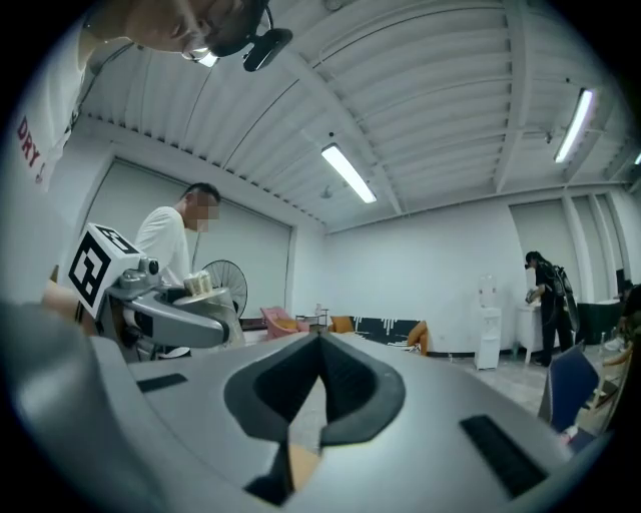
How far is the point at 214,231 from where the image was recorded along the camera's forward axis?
7.036ft

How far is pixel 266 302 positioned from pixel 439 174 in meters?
3.789

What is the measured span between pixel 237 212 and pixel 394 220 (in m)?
3.161

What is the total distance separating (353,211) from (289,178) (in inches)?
63.37

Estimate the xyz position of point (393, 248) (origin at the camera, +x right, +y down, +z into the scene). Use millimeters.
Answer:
(1454, -144, 2982)

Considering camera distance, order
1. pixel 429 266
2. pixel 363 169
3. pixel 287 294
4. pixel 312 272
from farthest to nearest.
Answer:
pixel 312 272 > pixel 287 294 > pixel 429 266 > pixel 363 169

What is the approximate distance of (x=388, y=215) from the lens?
2.999 metres

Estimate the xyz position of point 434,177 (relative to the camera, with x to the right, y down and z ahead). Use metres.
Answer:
(1.843, -1.299, 2.019)

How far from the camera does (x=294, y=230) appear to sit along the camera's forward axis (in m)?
3.296

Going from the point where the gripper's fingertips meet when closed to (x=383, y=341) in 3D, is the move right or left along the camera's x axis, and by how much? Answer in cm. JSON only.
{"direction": "right", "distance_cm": 100.0}

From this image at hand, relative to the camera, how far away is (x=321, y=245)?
3.830 m

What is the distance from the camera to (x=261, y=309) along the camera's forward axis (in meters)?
2.280

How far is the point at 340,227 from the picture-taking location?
146.27 inches

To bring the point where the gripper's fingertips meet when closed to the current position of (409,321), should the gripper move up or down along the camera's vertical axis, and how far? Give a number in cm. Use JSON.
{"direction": "down", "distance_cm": 114.9}

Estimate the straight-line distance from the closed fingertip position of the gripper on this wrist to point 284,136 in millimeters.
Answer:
2172

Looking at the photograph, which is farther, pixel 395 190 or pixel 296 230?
pixel 296 230

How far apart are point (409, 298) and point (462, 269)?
110.9 centimetres

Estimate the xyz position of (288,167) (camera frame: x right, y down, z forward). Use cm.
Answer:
(-52.6, -135.2, 210.0)

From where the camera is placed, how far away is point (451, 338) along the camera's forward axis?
1952mm

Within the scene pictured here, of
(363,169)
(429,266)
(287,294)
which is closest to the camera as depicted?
(363,169)

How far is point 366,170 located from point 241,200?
6.959 ft

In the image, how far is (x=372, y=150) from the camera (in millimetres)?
1627

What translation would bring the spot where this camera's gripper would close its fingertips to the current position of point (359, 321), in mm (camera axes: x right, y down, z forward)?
(762, 1325, 2896)

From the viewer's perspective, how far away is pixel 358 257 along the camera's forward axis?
342.2 centimetres

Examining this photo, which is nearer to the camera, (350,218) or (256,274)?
(256,274)

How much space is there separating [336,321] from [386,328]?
978mm

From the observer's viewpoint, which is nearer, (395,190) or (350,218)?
(395,190)
